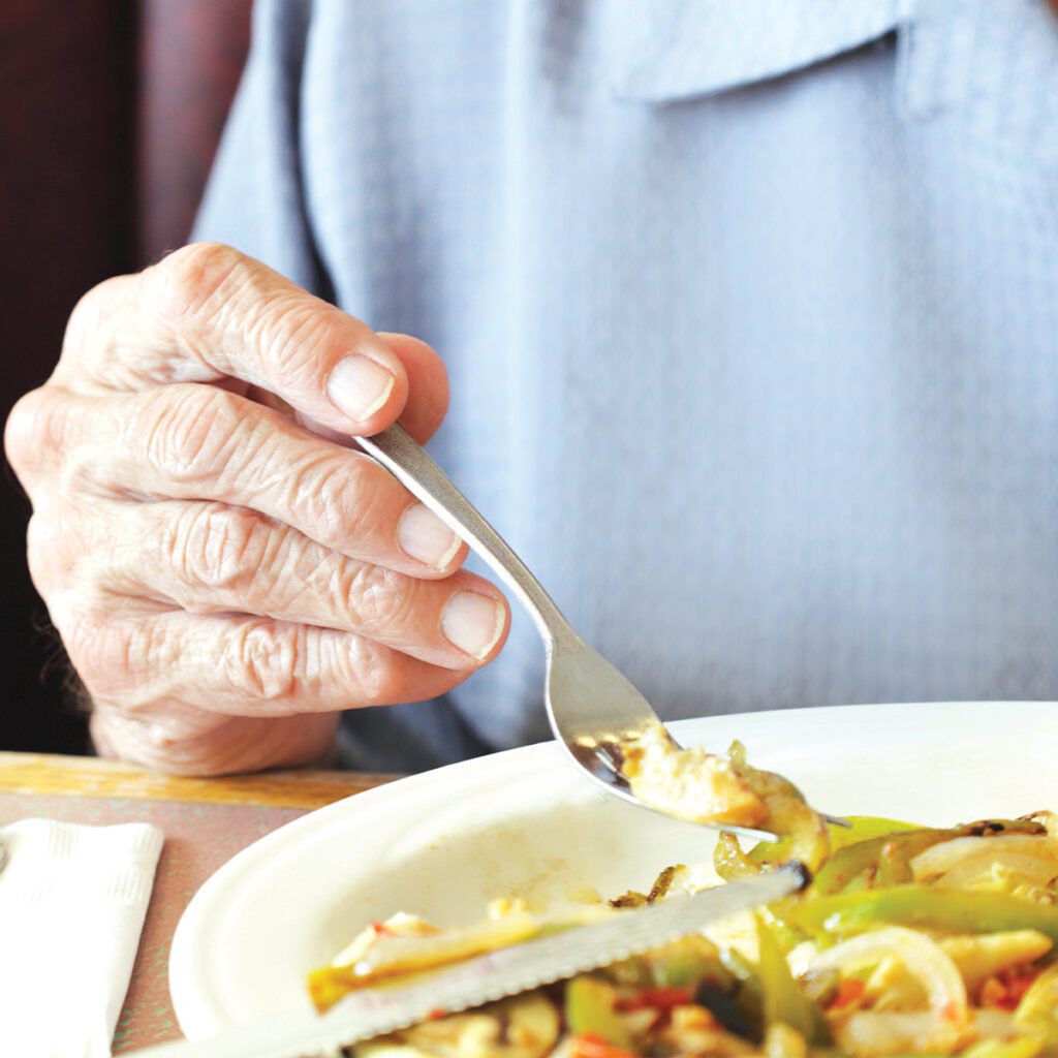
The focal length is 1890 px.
Question: Check whether the width of the green bell pepper strip at x=901, y=852 is under 0.96 inches. Yes or no?
Answer: yes

Question: Which sits closer to the camera, the stainless steel utensil at x=572, y=662 or the sliced onion at x=919, y=968, in this frame?
Answer: the sliced onion

Question: If you measured the food on fork at x=722, y=791 with a tape, what would you get along its longest side? Answer in inches.
Answer: 1.9 inches

Question: If I'm looking through this camera, how far away is the green bell pepper strip at x=901, y=852? Answer in inches.
Answer: 16.4 inches

Question: Work out how far the fork handle at x=466, y=525 is from the camera's viewpoint. Answer in inches.
Answer: 17.7 inches

